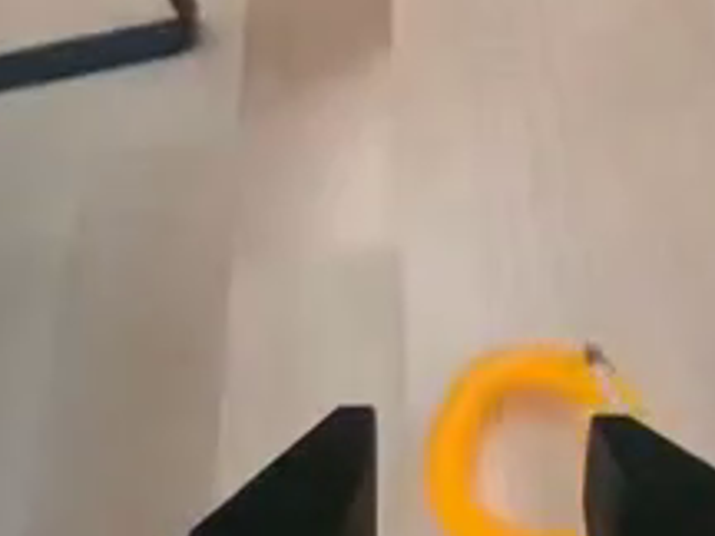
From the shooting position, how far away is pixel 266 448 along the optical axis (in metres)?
0.258

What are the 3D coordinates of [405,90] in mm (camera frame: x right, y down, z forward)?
(14, -52, 314)

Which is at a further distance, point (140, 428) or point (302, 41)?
point (302, 41)

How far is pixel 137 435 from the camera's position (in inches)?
10.62

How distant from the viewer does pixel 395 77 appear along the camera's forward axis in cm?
31.8

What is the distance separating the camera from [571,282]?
0.262m

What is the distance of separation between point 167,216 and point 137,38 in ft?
0.256

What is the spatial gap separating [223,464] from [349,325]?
0.047 metres

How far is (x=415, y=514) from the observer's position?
0.239 m

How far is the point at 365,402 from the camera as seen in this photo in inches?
10.17

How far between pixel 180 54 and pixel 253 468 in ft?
0.503

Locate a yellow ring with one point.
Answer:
(504, 468)

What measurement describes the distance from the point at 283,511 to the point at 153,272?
22.6 cm

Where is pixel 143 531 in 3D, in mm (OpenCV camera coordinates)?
(-50, 62, 254)

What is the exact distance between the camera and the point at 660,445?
0.317 ft

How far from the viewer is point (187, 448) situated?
0.866 feet
